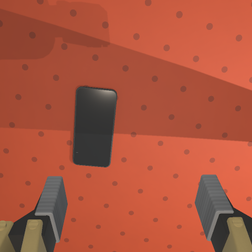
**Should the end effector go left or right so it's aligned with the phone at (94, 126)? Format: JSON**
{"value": "left"}

